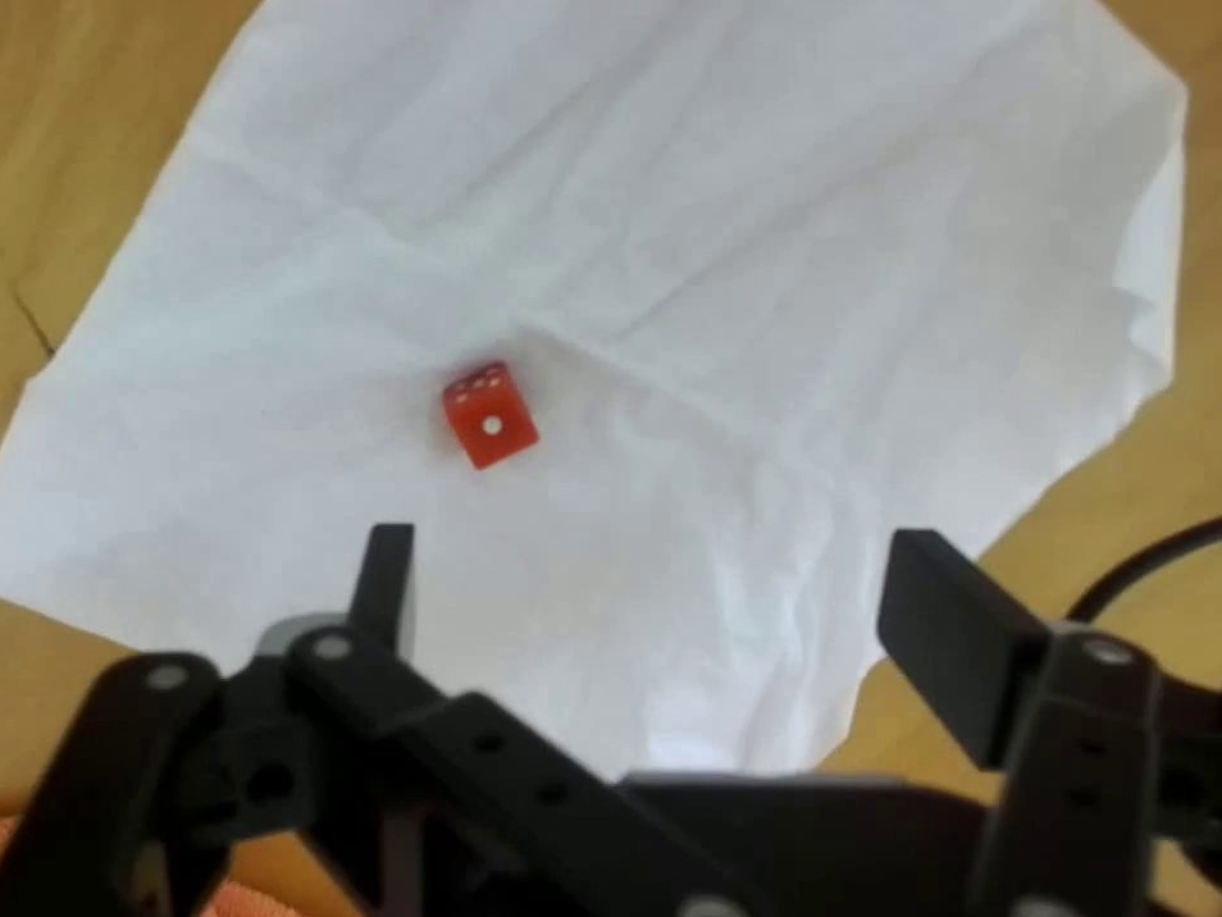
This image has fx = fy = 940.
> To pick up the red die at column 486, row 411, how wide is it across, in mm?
The red die at column 486, row 411 has a width of 15 millimetres.
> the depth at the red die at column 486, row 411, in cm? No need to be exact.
The depth of the red die at column 486, row 411 is 19 centimetres.
